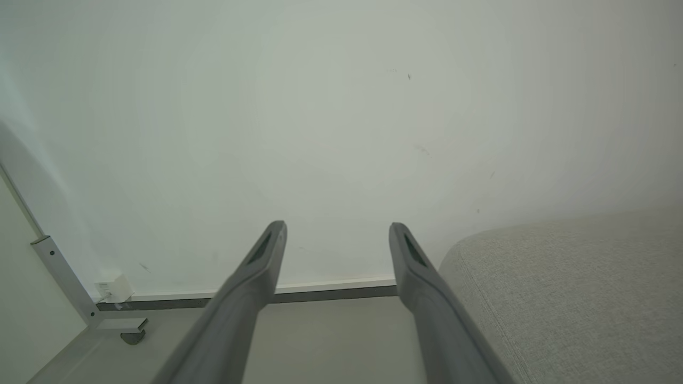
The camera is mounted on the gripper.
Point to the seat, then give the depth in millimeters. column 566, row 287, 284 mm
